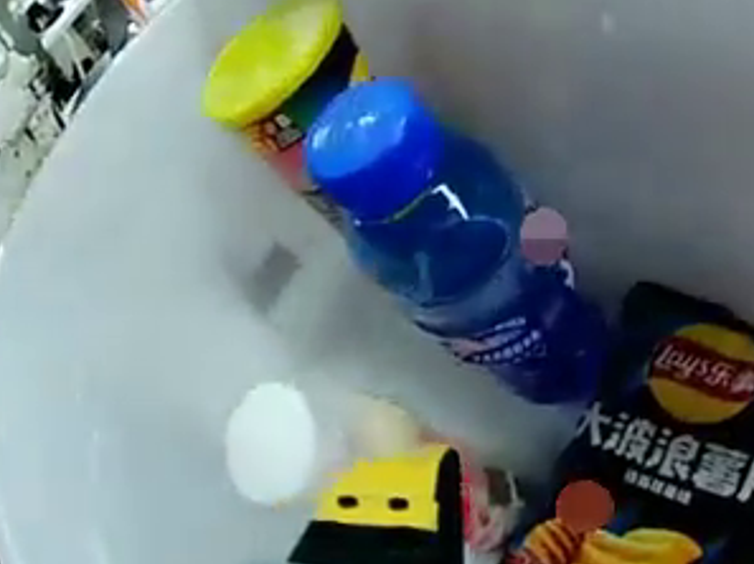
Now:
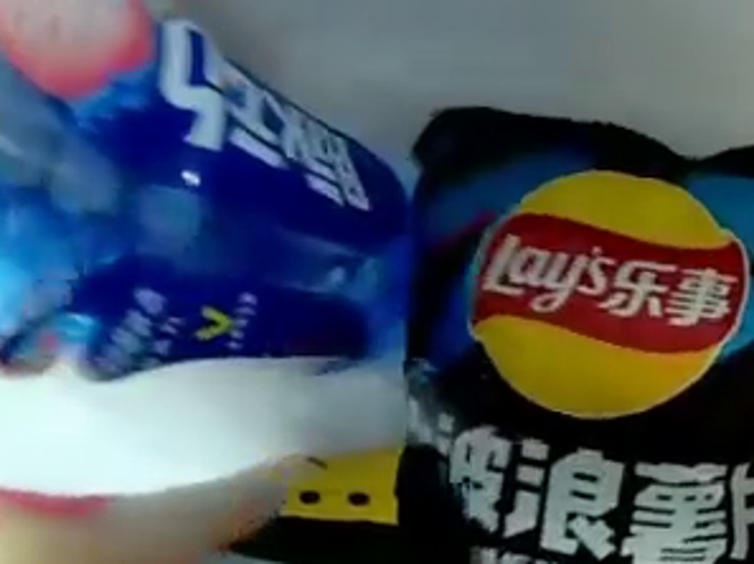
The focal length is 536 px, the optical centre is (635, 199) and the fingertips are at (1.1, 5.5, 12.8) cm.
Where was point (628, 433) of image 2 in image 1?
[703, 430]
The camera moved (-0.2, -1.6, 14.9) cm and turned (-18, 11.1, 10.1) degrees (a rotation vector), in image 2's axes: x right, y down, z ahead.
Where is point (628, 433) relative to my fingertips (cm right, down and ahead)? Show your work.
Same point in image 1: (703, 430)
Lens distortion: too large to triangulate
Depth ≈ 8.6 cm
Right of the camera ≈ -0.1 cm
Down from the camera ≈ 4.0 cm
Offset = (right, down, depth) - fingertips = (-0.1, 4.0, 8.6) - (1.1, 5.5, 12.8) = (-1.2, -1.5, -4.2) cm
Between the fingers? maybe
